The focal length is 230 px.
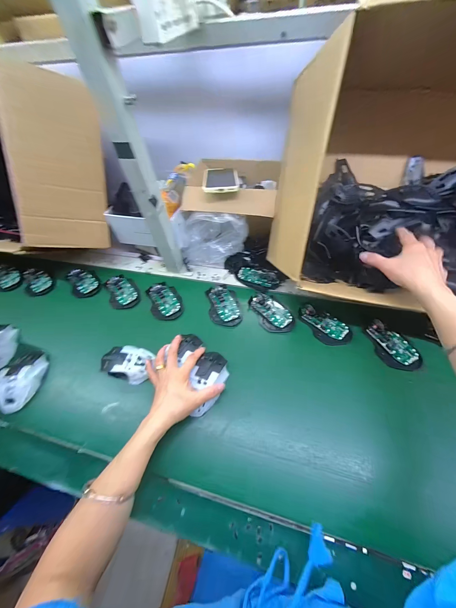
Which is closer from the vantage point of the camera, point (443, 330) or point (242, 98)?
point (443, 330)

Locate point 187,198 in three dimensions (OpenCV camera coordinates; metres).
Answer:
(-0.096, -0.251, 0.548)

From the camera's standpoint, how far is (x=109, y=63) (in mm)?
306

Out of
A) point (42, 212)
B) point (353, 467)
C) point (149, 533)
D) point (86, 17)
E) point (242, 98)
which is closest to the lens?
point (86, 17)

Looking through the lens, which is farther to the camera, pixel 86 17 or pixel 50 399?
pixel 50 399

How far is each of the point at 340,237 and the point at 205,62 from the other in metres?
0.517

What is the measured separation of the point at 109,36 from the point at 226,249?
36.9cm

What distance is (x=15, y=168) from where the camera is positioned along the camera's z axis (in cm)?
47.6

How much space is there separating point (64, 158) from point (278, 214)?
1.703 ft

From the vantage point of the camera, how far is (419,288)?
32.9 cm

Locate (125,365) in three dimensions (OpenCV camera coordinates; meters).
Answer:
(-0.194, 0.116, 0.436)

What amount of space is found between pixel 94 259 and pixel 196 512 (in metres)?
0.651

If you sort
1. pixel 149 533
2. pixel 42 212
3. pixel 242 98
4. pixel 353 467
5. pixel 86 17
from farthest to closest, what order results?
pixel 149 533 > pixel 242 98 > pixel 42 212 > pixel 353 467 > pixel 86 17

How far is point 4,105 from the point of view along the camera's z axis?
438mm

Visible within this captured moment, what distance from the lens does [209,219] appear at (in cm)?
50.6

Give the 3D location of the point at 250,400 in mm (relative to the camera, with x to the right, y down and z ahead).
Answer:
(41, 177, 422)

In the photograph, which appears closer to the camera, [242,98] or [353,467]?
[353,467]

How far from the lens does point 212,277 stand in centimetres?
59.8

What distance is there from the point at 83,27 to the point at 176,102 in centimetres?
33.1

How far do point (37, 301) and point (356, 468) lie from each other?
2.490ft

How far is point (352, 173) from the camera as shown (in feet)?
1.605

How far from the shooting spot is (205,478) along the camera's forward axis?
1.159ft

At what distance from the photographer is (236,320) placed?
52.2cm
